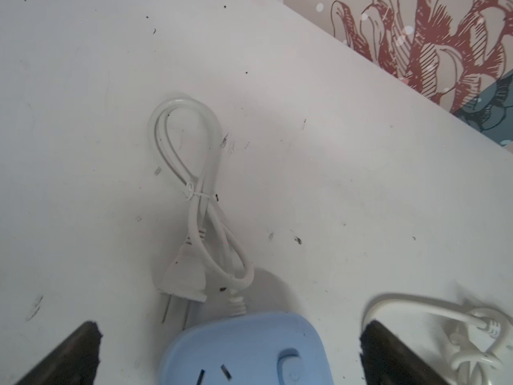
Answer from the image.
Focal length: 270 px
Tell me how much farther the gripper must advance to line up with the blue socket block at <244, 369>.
The axial distance from the jaws to the blue socket block at <244, 369> is 26 mm.
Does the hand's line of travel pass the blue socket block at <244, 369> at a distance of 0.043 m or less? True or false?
False
